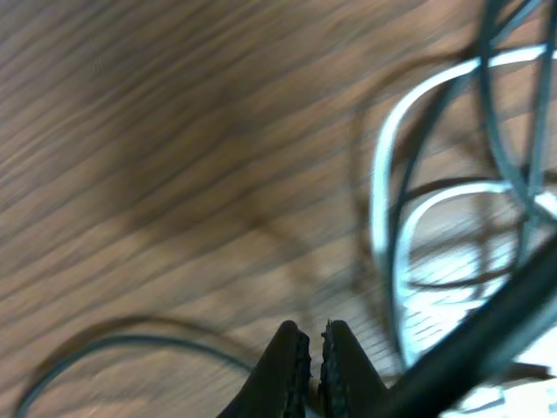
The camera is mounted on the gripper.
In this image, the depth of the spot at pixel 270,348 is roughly 7.7 cm.
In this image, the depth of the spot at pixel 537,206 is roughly 12.6 cm.
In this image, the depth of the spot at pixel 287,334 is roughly 8.3 cm.
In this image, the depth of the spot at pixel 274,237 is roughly 14.2 cm.
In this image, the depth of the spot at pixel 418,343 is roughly 14.1 cm.
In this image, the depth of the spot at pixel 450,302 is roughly 13.6 cm.
